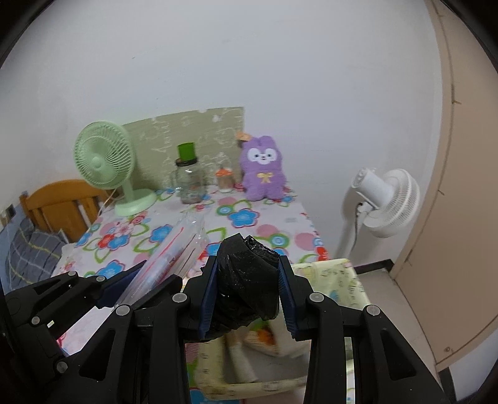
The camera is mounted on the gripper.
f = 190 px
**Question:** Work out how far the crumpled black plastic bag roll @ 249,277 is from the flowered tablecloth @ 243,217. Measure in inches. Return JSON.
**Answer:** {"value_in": 16.5}

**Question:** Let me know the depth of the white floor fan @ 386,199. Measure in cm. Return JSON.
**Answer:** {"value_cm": 56.5}

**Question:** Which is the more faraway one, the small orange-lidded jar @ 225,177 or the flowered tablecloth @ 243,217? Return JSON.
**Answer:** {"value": "small orange-lidded jar"}

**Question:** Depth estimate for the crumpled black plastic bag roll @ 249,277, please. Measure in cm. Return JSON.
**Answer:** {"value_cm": 10.0}

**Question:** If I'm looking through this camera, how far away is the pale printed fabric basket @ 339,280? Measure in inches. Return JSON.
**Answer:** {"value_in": 9.7}

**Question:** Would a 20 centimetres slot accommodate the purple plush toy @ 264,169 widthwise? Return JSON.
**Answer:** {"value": true}

